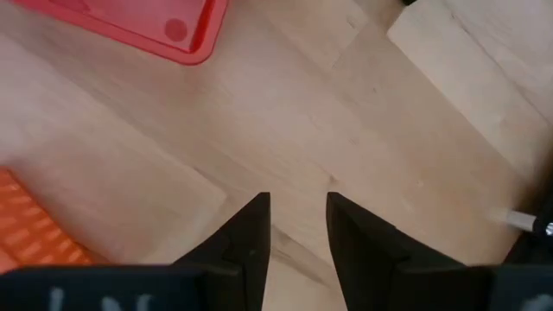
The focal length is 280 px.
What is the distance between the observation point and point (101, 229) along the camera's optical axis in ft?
0.498

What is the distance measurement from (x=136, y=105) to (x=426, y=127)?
18.6 cm

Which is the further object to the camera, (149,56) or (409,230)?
(409,230)

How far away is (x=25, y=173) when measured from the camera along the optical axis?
14.1 centimetres

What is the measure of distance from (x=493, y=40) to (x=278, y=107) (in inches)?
6.65

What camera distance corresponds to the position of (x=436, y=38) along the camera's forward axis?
19.0 centimetres

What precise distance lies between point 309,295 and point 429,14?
20.5 centimetres

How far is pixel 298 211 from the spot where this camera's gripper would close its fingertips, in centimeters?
7.1

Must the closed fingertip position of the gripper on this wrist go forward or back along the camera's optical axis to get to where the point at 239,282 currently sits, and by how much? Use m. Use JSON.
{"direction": "back", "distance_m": 0.062}

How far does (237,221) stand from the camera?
76mm

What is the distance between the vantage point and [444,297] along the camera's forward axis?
0.045 metres

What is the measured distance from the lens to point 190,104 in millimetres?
157

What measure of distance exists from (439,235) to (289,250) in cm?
11.4

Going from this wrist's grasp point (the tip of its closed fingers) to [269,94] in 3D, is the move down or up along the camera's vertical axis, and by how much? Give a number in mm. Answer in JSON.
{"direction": "up", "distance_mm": 55}

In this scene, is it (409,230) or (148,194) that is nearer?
(148,194)

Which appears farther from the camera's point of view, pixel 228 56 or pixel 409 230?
pixel 409 230

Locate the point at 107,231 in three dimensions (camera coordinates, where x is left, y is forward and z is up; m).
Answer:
(0.092, 0.153, -0.041)

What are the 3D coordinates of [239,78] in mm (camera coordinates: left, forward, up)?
(21, 162, 45)

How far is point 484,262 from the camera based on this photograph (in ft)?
0.708

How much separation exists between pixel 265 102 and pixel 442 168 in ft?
0.449

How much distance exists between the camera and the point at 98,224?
0.151m

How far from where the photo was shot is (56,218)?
0.479ft

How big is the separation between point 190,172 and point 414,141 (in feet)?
0.491

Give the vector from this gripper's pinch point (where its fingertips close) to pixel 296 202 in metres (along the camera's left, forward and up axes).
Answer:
(-0.003, 0.068, -0.011)

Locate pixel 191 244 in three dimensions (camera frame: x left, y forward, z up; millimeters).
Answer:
(49, 164, -52)
